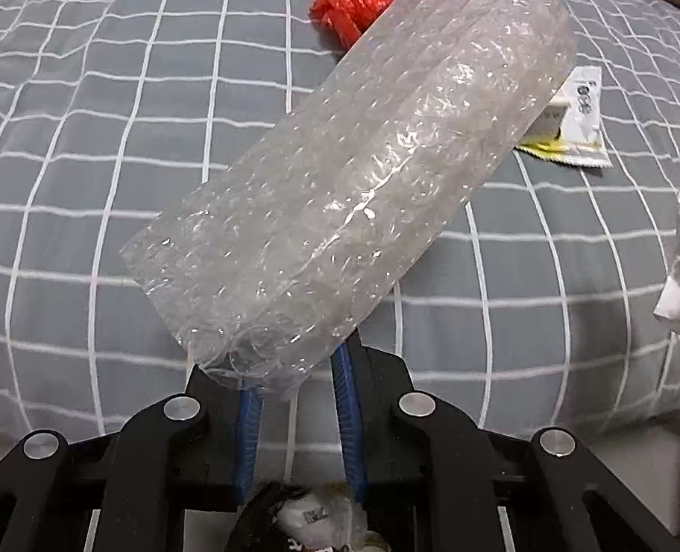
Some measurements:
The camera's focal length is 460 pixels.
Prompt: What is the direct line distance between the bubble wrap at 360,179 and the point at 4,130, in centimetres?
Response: 26.4 centimetres

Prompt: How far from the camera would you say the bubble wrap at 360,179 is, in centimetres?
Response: 9.0 centimetres

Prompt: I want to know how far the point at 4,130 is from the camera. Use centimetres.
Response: 22.4 centimetres

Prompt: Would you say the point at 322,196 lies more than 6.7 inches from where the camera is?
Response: nope

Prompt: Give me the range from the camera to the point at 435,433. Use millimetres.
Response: 74 millimetres

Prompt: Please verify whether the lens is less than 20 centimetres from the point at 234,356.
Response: yep

